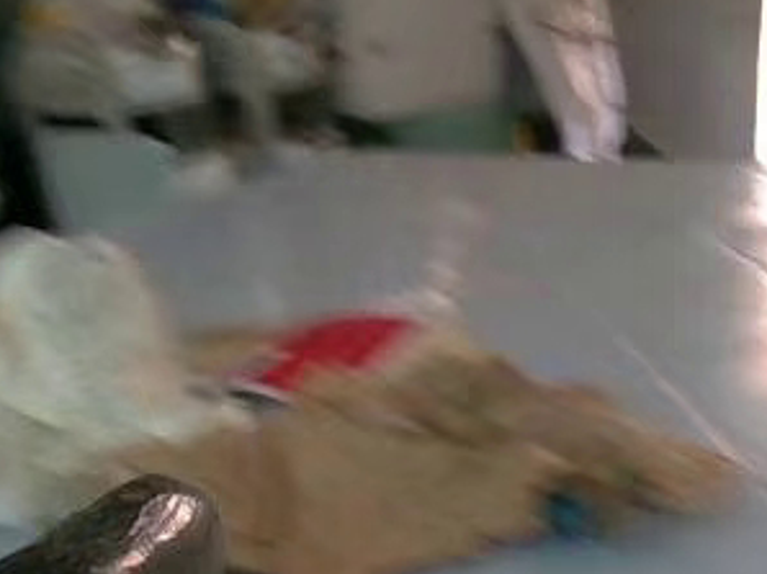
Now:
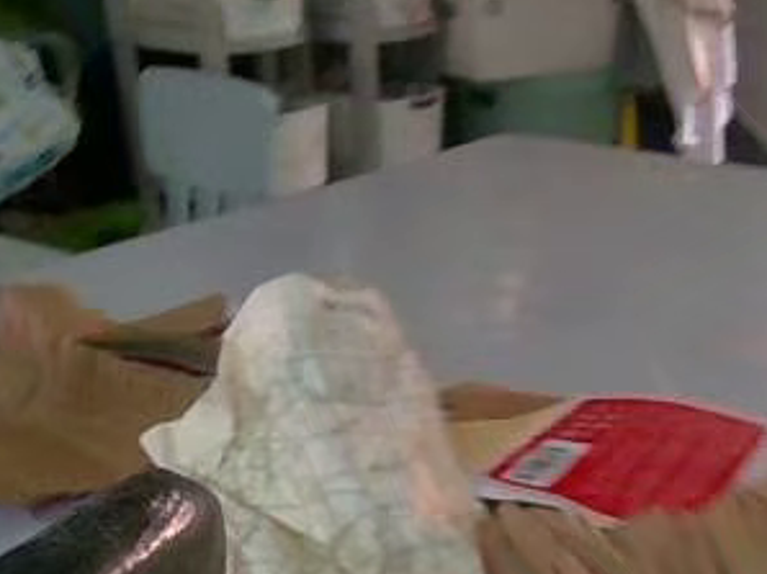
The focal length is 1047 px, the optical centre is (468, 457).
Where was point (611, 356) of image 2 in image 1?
[356, 303]
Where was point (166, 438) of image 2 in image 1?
out of view
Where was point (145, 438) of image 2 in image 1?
out of view
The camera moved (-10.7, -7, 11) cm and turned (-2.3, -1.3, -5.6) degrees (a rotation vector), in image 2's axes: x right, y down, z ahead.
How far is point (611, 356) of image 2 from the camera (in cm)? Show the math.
Match in image 1: (356, 303)
Lens distortion: small
With the camera's turn undone = (356, 303) rotated by (2.3, 1.3, 5.6) degrees = (397, 251)
Parallax in x = 397 - 611 = -214 px
Pixels from centre = 397 - 468 = -71 px
Depth = (focal length × move right - pixels from centre × move ahead) / parallax = (1047 × (-10.7) - (-71) × 11) / (-214) = (-11202.9 - (-781)) / (-214) = -10421.9 / (-214) = 48.7 cm
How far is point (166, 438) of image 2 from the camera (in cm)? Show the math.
Match in image 1: out of view, so can't triangulate
Depth by eye ≈ 34.5 cm
